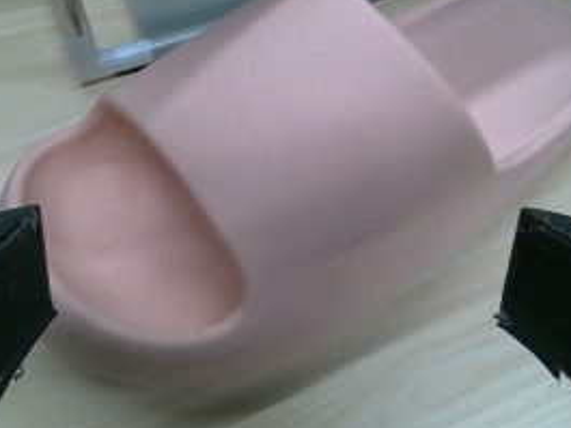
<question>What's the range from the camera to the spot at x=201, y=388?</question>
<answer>Its depth is about 16.5 centimetres.</answer>
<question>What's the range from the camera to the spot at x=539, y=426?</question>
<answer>Its depth is about 17.7 centimetres.</answer>
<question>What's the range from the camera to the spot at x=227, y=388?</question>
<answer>Its depth is about 16.7 centimetres.</answer>
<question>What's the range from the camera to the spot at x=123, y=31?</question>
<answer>Its depth is about 22.7 centimetres.</answer>
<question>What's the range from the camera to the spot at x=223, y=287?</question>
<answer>Its depth is about 14.4 centimetres.</answer>
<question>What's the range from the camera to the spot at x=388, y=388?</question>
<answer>Its depth is about 17.5 centimetres.</answer>
